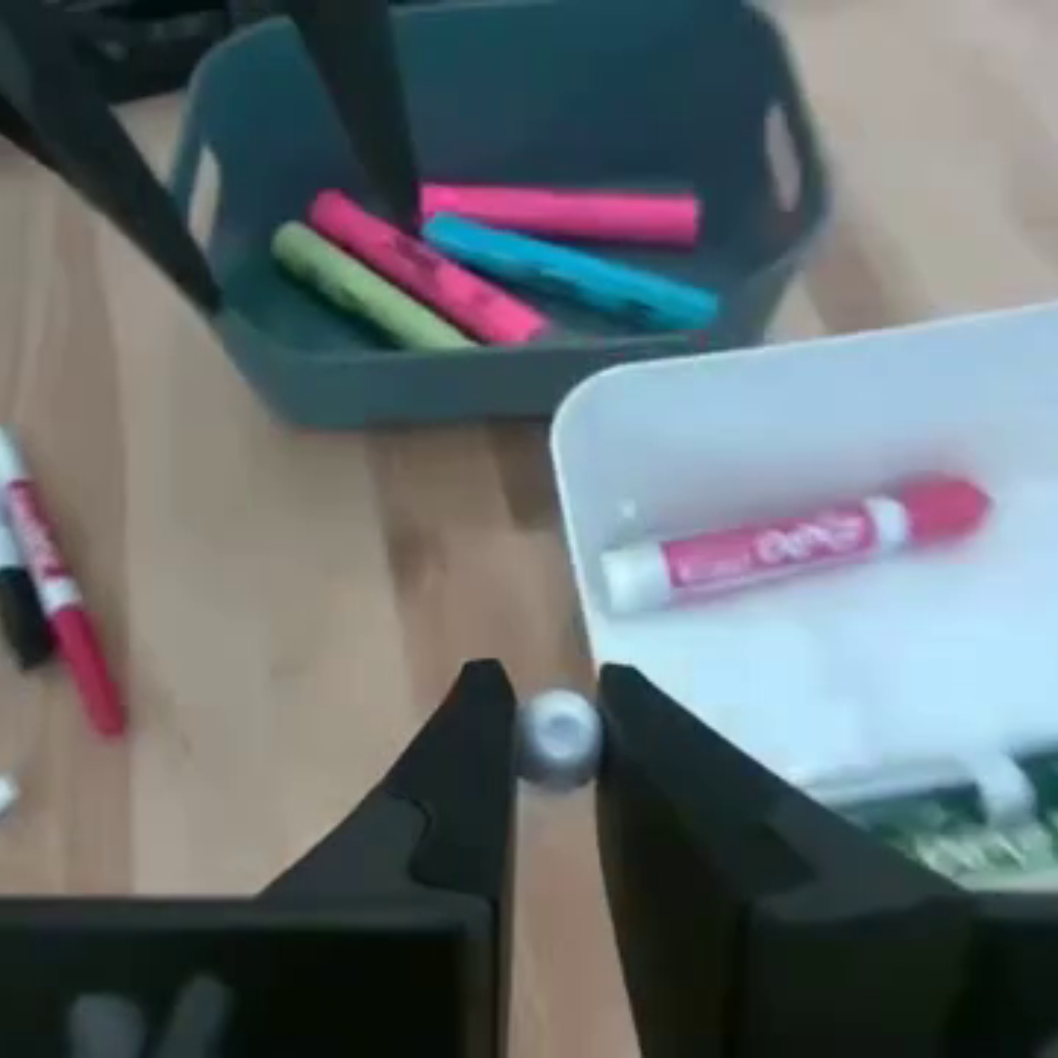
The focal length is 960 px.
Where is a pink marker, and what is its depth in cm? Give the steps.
Position in the image: (671, 571)
Endpoints: (608, 583), (989, 497)
Apparent size = sqrt((989 - 608)^2 + (583 - 497)^2) = 391 px
Actual size ≈ 12.0 cm
Depth = focal length * actual size / apparent size = 960 * 12.0 / 391 = 29.5 cm
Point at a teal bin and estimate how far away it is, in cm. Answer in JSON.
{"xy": [571, 92], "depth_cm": 36.0}
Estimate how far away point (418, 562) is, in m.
0.31
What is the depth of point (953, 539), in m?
0.30
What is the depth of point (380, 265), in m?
0.36
